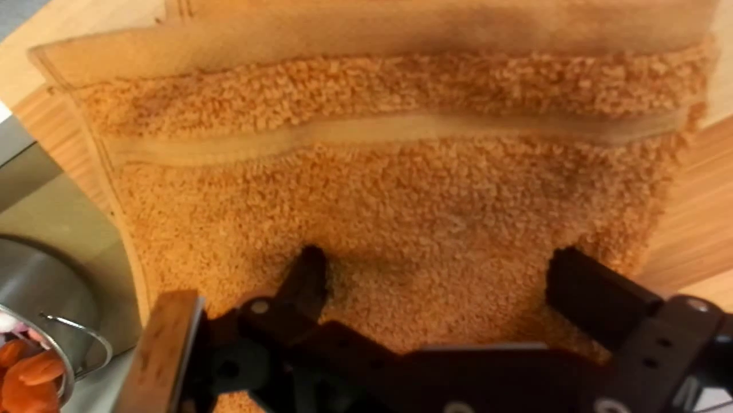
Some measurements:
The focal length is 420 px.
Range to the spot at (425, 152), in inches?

around 4.9 inches

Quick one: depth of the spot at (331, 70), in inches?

around 4.6 inches

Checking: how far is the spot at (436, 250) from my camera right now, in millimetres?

around 139 millimetres

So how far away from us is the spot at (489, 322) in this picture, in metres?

around 0.150 metres

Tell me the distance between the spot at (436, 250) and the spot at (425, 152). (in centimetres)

around 3.4 centimetres

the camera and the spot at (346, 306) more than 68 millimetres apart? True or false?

true

